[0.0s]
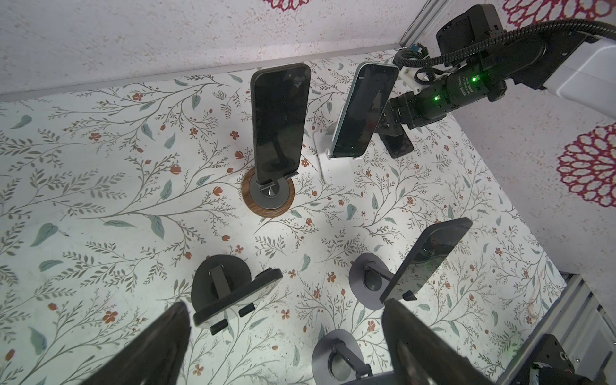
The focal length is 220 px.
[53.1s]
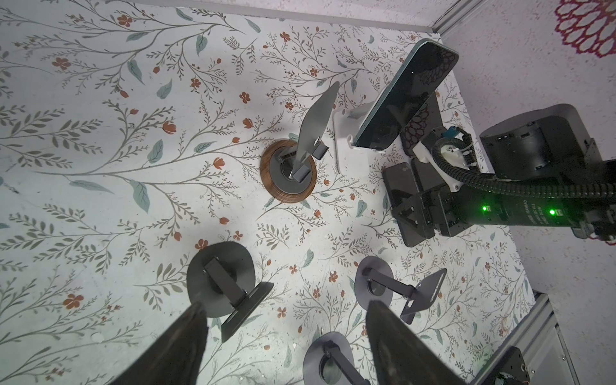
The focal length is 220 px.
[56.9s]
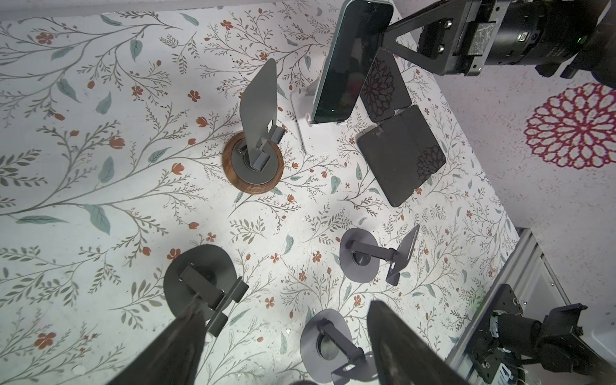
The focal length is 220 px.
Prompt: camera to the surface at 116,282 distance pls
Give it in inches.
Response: 9.4 inches

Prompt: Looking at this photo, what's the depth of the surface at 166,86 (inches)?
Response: 12.1 inches

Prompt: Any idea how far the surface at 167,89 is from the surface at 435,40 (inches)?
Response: 13.7 inches

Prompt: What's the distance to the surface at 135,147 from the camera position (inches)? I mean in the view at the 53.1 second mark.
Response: 10.4 inches

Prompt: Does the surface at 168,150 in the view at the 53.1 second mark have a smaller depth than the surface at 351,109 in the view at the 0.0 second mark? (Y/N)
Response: Y

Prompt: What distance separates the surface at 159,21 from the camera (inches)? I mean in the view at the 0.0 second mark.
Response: 14.1 inches

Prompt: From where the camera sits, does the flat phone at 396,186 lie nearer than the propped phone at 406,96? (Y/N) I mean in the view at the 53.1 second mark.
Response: N

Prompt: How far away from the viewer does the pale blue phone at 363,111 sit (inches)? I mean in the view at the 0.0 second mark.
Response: 13.6 inches

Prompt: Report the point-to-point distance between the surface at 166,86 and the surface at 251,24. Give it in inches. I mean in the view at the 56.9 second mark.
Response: 7.6 inches

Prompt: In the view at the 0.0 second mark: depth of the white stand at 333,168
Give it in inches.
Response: 16.9 inches

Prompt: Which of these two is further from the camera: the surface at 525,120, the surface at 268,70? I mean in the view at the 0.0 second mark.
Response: the surface at 525,120

